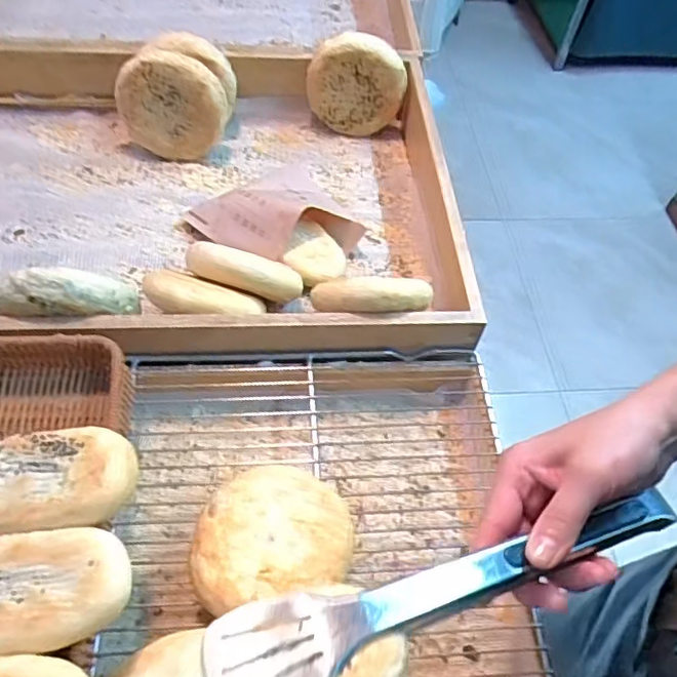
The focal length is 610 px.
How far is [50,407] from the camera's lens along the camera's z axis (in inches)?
19.06

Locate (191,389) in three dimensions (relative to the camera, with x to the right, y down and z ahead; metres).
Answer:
(-0.126, 0.043, 0.520)

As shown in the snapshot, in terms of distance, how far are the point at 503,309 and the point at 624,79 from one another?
4.624 feet

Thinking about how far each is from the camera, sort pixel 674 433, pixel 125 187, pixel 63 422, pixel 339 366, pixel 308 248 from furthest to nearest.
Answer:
pixel 125 187
pixel 308 248
pixel 339 366
pixel 63 422
pixel 674 433

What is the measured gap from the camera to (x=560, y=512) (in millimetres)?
321

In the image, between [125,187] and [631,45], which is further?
[631,45]

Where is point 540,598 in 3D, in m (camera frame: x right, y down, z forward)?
(0.109, 0.140, 0.329)

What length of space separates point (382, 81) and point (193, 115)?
231 mm

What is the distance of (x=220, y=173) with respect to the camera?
74.2 centimetres

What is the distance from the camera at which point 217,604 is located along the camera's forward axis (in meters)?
0.394

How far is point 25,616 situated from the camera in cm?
34.5

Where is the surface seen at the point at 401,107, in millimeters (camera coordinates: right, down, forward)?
(80, -292, 770)

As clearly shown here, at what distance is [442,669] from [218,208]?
47.6 cm

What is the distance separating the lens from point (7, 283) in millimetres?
485

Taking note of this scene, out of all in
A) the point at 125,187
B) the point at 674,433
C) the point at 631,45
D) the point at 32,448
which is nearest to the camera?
the point at 674,433

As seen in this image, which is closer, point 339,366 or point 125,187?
point 339,366

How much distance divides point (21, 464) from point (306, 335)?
0.766 feet

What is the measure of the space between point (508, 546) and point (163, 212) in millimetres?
530

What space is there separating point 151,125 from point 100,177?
87 millimetres

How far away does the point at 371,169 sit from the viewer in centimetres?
75.9

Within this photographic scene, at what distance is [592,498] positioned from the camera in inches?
12.64

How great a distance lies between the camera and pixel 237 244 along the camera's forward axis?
0.648m

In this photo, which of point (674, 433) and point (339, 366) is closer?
point (674, 433)
